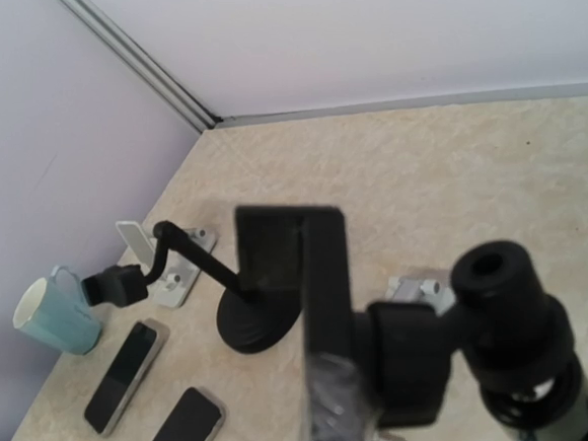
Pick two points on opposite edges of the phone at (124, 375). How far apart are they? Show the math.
True span ≈ 15.8 cm
Edges: (93, 428), (156, 321)
Span in pixels = √((156 - 93)² + (428 - 321)²) = 124 px
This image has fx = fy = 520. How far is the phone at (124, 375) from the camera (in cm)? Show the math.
Distance from the camera = focal length × true span / span in pixels = 520 × 15.8 / 124 = 66.3 cm
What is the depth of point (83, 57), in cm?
82.8
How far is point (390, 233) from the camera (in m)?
0.494
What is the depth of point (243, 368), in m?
0.511
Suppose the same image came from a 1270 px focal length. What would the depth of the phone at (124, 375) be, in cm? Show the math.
Distance from the camera = focal length × true span / span in pixels = 1270 × 15.8 / 124 = 161.8 cm
